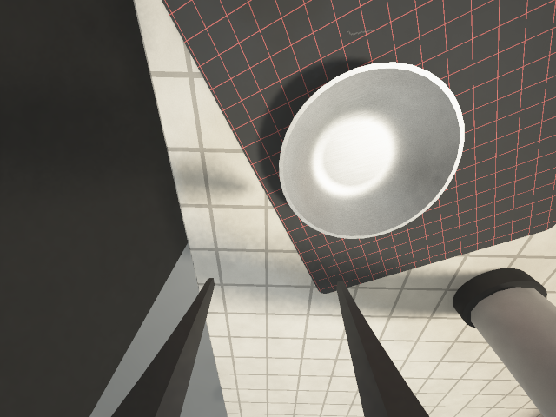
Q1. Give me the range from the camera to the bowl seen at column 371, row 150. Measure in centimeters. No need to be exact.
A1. approximately 19 cm

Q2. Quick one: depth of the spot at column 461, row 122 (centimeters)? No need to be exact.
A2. approximately 15 cm

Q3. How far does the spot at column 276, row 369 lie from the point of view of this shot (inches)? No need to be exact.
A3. approximately 15 in

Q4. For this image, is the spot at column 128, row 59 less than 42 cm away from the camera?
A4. no

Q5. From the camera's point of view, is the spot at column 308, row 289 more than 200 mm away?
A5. yes

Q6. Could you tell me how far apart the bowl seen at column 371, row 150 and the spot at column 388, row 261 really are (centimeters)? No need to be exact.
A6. approximately 14 cm

